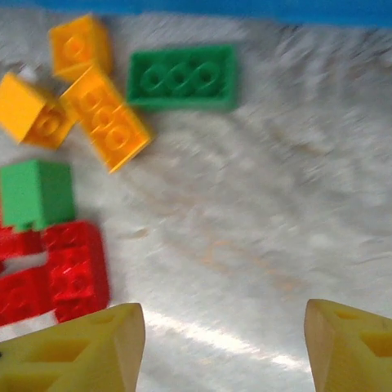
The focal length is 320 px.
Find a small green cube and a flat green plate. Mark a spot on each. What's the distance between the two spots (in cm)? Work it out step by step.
Small green cube: at (35, 192), depth ≈ 19.6 cm
Flat green plate: at (181, 77), depth ≈ 18.9 cm
Offset in the image plane ≈ 11.4 cm
Depth offset = 19.6 − 18.9 = 0.7 cm
Distance = √(offset in the image plane² + depth offset²) = √(11.4² + 0.7²) = 11.4 cm
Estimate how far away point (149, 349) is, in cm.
20.7
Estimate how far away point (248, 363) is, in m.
0.19
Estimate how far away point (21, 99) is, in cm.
20.1
